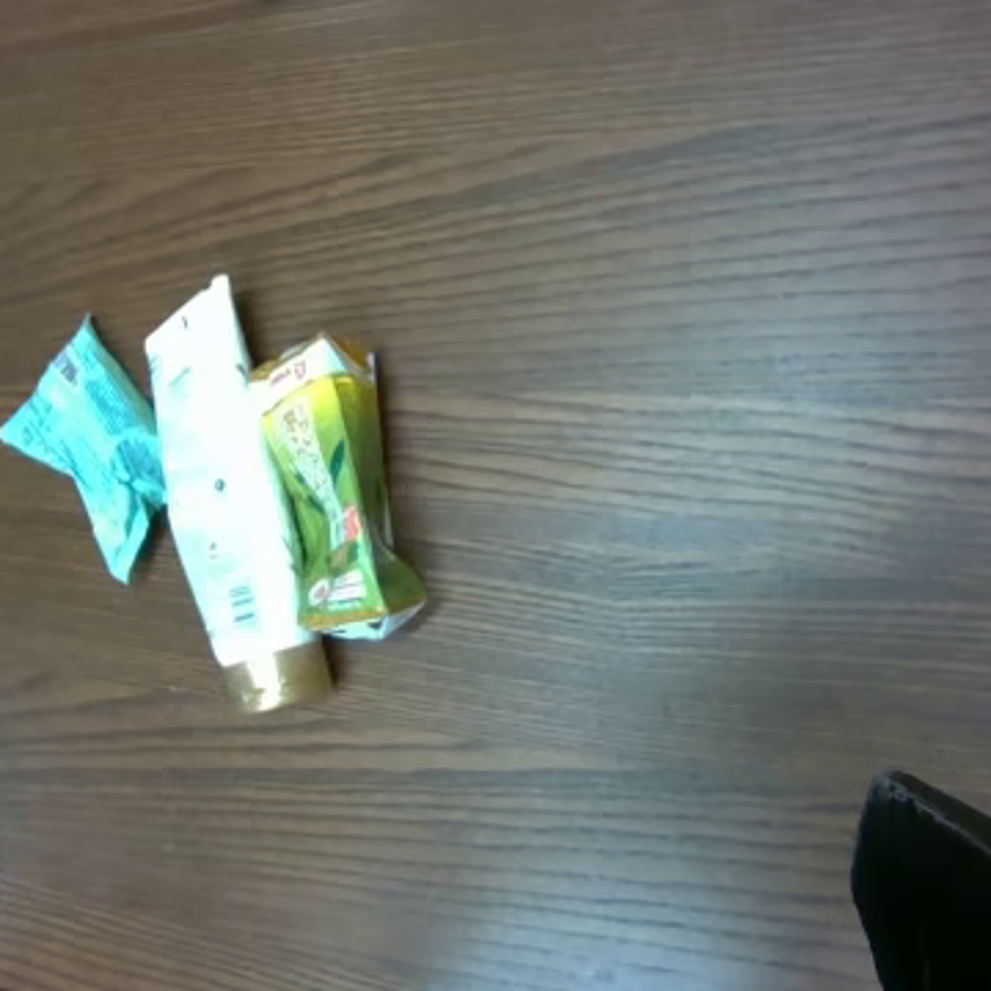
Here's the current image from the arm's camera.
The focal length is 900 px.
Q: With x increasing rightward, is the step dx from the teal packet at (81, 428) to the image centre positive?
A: Yes
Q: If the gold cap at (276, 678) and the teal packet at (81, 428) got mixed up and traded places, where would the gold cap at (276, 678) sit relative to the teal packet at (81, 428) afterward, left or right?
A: Left
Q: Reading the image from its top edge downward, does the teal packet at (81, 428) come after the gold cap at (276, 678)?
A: No
